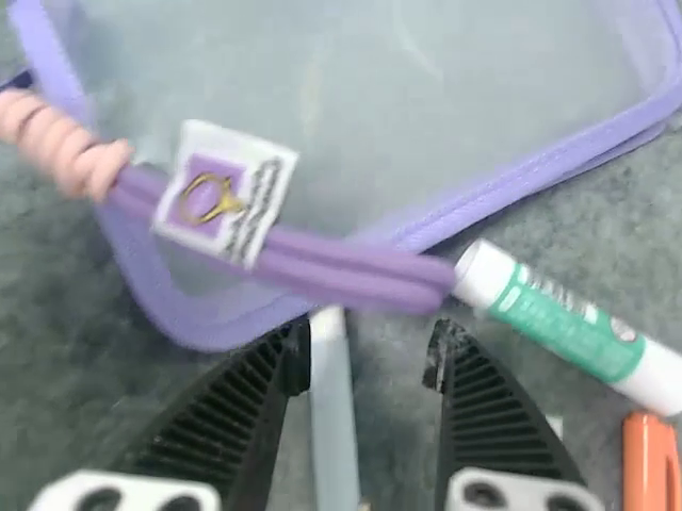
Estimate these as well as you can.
Tell me if the point at (354, 384) is beyond 10 inches from the camera.
No
Calculate the distance from the point at (354, 384) to the point at (358, 283). Give it in inches. Leave out the unit.
2.0
Estimate the distance between the camera and the point at (337, 49). Give it in inches. Leave out the unit.
7.5
From the camera's point of view, which is nearer: the point at (244, 79) or the point at (223, 150)?
point at (223, 150)
